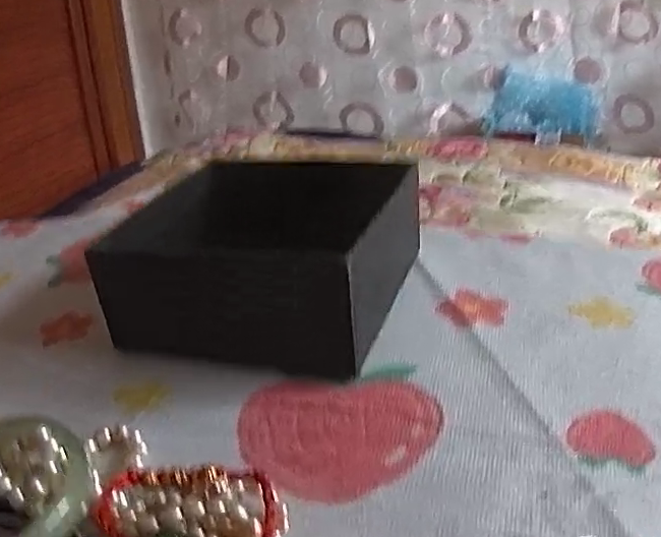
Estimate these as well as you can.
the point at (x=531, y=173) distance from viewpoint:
1.28 m
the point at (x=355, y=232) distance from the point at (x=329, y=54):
1.92 m
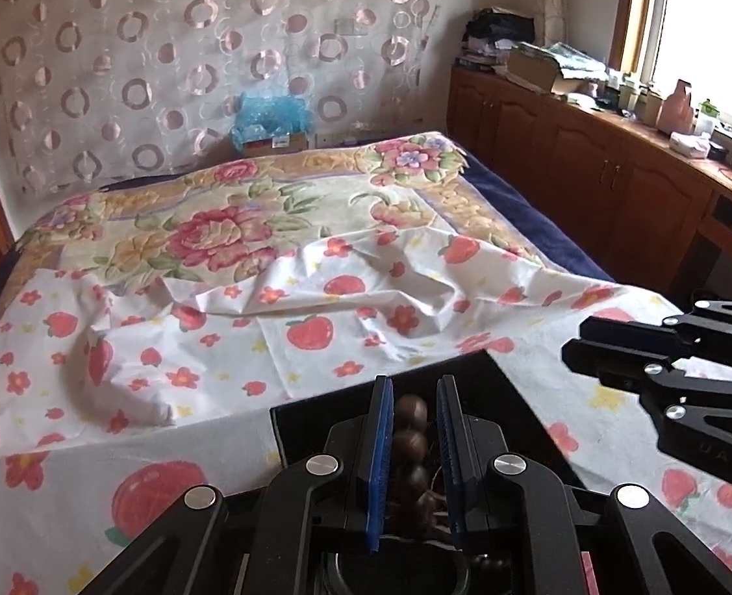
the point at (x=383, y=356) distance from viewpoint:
0.61 m
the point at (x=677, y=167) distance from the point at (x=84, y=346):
1.60 m
